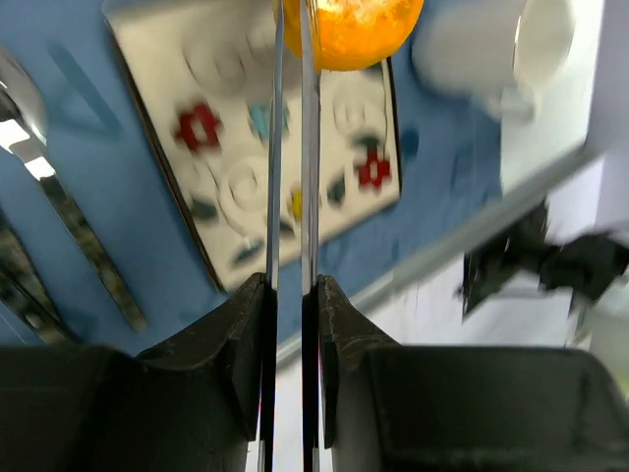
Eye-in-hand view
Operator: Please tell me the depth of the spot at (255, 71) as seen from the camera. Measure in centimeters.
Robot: 28.2 centimeters
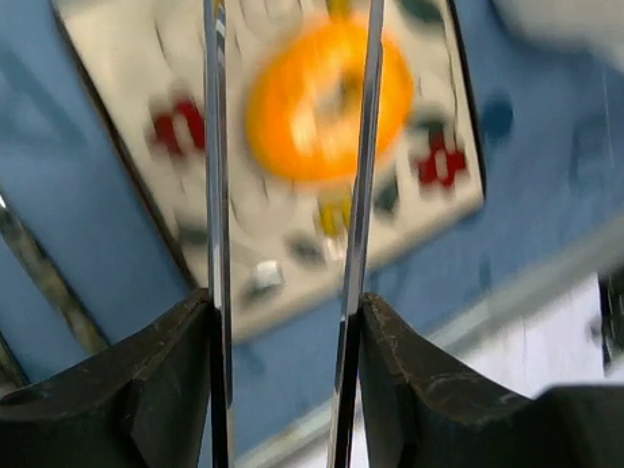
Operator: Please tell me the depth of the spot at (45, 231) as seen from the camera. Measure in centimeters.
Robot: 27.6 centimeters
